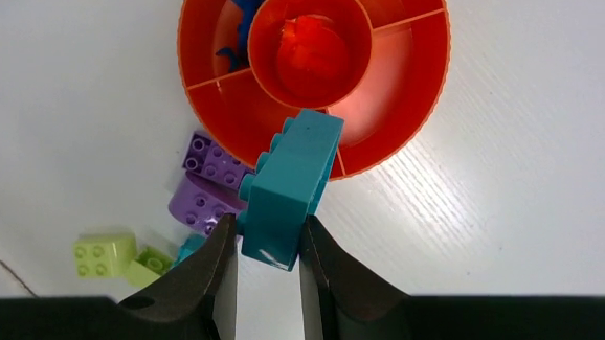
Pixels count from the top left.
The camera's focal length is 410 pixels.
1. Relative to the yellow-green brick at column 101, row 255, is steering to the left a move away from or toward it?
Toward
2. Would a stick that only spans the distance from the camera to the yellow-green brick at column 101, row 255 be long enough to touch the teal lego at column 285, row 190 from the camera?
Yes
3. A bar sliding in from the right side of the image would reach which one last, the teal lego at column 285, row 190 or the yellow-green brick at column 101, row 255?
The yellow-green brick
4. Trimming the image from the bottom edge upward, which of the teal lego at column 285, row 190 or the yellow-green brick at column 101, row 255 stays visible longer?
The teal lego
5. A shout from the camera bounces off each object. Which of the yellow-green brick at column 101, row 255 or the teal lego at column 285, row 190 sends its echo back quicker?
The teal lego
